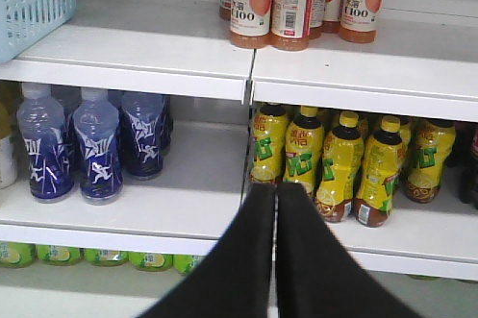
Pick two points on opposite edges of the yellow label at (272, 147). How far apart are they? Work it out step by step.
Actual size ~ 5.2 cm
Edges: (254, 146), (283, 149)
Apparent size = sqrt((283 - 254)**2 + (149 - 146)**2) = 29 px
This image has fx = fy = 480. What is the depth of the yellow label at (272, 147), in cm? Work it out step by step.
Distance = focal length * actual size / apparent size = 480 * 5.2 / 29 = 86.1 cm
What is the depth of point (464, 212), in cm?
90.6
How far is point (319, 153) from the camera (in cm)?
82.7
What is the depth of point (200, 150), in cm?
101.4
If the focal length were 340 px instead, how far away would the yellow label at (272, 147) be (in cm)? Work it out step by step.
Distance = focal length * actual size / apparent size = 340 * 5.2 / 29 = 61.0 cm
